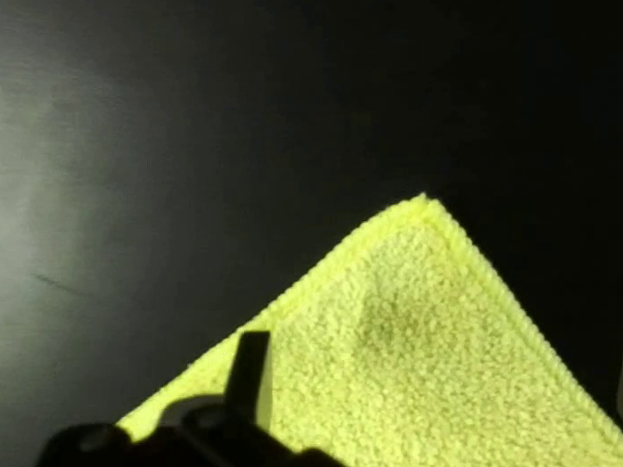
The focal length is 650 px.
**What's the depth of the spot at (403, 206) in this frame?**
Roughly 187 mm.

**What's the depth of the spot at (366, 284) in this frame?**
Roughly 191 mm.

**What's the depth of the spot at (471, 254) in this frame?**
Roughly 185 mm.

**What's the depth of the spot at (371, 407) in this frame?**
Roughly 194 mm.

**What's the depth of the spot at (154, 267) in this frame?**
Roughly 201 mm.

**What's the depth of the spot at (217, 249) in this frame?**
Roughly 198 mm.

